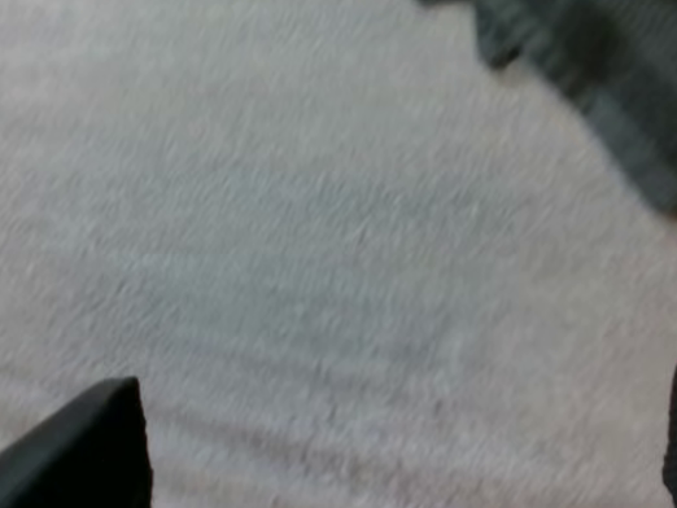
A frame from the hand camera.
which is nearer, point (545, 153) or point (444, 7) point (545, 153)
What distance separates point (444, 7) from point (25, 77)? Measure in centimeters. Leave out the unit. 32.4
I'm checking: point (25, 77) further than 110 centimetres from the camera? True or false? False.
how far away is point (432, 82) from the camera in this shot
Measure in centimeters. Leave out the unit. 48.4
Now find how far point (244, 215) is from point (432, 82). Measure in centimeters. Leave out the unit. 14.1
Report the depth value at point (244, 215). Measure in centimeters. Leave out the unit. 47.9
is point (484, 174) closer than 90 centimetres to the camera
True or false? True.
